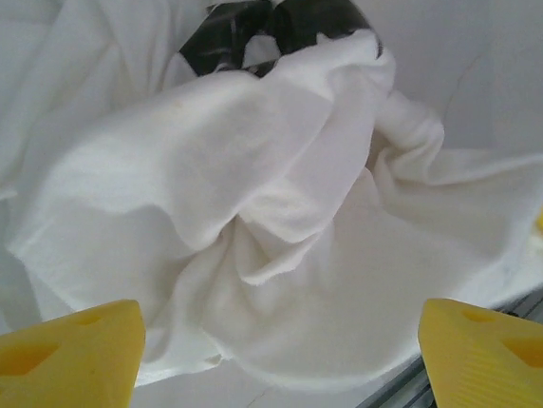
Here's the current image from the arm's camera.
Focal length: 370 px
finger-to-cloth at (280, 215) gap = 6.9 cm
